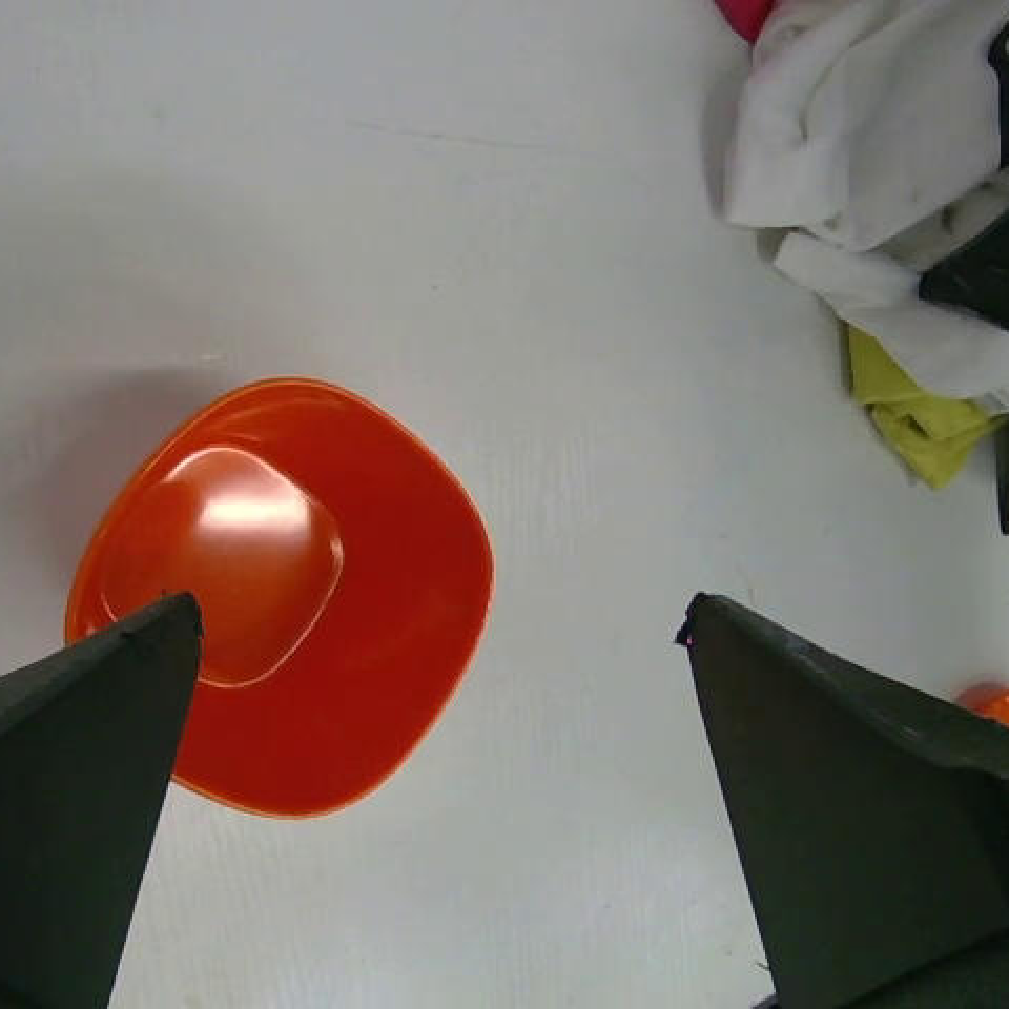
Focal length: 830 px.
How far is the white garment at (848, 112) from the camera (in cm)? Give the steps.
Real size ~ 11.0 cm
Opposite edges: (742, 98), (998, 133)
Size in pixels = sqrt((998 - 742)**2 + (133 - 98)**2) = 258 px
Distance from the camera = focal length * real size / size in pixels = 830 * 11.0 / 258 = 35.4 cm
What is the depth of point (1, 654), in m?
0.247
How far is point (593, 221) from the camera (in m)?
0.353
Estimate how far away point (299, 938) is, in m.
0.305
